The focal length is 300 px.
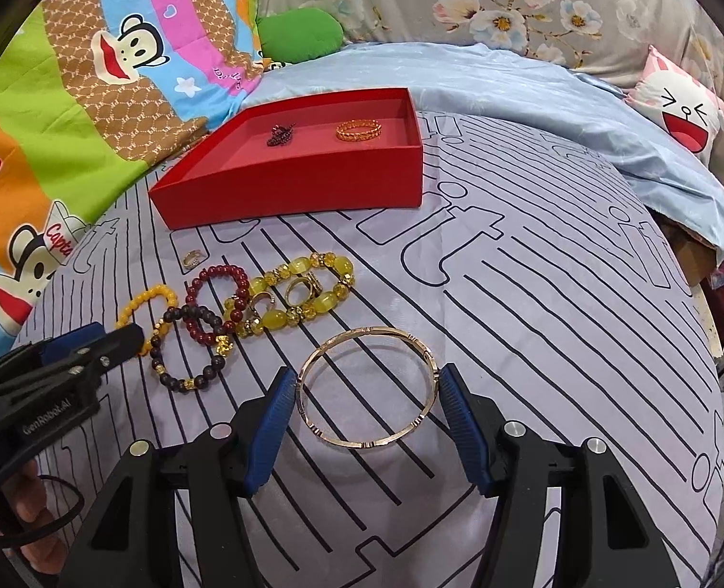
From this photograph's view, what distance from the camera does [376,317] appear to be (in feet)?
0.527

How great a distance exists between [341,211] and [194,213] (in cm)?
13.2

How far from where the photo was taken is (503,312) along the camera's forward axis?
0.495ft

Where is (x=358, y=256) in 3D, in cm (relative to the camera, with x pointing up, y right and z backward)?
(2.4, -0.2, -19.1)

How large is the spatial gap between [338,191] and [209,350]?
5.48 inches

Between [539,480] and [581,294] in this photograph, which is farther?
[581,294]

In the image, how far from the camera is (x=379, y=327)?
0.496ft

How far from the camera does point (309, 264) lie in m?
0.188

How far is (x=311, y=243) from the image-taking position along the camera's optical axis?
8.02 inches

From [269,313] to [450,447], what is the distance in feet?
0.387

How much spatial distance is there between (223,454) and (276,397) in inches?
1.24

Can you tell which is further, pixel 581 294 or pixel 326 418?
pixel 581 294

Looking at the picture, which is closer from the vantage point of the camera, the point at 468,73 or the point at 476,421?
the point at 476,421

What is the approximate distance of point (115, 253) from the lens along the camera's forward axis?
24.3 cm

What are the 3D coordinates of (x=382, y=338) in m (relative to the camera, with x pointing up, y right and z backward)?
(-0.023, 0.011, -0.153)

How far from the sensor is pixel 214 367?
14.1cm

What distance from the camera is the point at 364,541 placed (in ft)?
0.293
